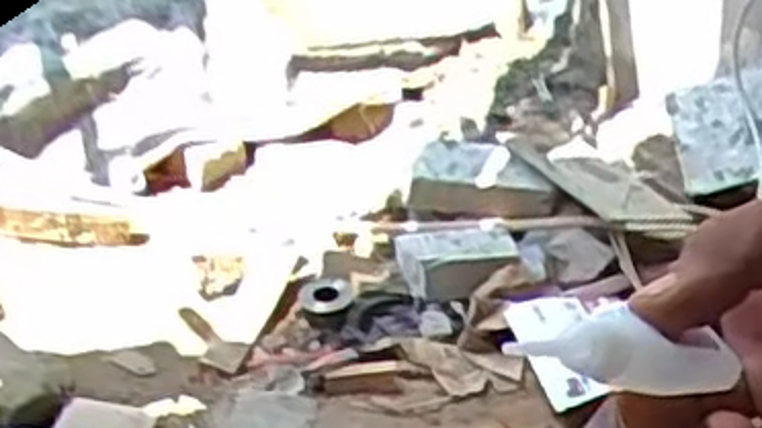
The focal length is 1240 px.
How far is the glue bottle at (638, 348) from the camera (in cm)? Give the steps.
Edges: (506, 348), (741, 376)
Physical span ~ 6.3 cm
Span in the image = sqrt((741 - 506)**2 + (376 - 348)**2) = 237 px
Distance from the camera = focal length * physical span / span in the image = 1240 * 6.3 / 237 = 33.0 cm
